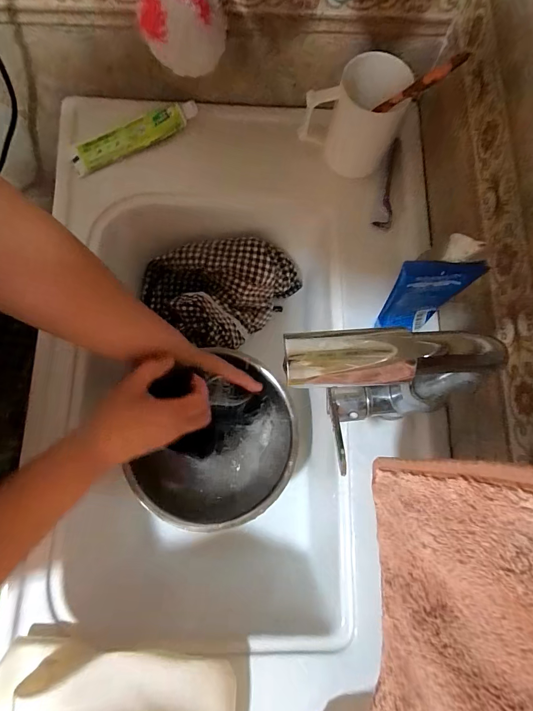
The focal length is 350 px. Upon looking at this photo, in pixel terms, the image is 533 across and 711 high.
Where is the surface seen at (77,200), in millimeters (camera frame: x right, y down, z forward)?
(-246, -201, 459)

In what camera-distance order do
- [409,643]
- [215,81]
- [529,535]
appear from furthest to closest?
[215,81], [409,643], [529,535]

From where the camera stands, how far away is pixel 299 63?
0.43 meters

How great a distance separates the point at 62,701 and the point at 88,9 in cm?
65.9

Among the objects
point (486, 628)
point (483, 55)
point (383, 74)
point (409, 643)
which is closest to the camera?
point (486, 628)

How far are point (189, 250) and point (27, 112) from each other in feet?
1.00

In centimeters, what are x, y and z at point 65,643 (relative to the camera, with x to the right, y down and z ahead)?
(-19.7, 28.2, 34.6)

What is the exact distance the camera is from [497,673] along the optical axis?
0.16m

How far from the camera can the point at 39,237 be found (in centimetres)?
27.9

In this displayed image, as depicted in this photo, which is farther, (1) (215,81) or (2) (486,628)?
(1) (215,81)

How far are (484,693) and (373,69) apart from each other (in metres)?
0.52

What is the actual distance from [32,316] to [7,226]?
79 mm

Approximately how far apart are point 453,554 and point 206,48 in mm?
464

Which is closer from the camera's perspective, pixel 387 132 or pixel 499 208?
pixel 499 208

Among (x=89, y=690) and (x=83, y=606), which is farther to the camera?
(x=83, y=606)

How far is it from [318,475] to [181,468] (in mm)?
201

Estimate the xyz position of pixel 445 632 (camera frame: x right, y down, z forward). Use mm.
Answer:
(103, 159, 203)

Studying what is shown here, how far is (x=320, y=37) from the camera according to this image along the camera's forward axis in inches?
15.70

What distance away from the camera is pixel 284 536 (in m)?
0.51

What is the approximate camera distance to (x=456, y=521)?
17.8 centimetres

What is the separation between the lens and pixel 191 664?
32.6 centimetres

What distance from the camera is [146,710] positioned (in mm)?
301

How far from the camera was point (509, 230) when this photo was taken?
0.30 meters
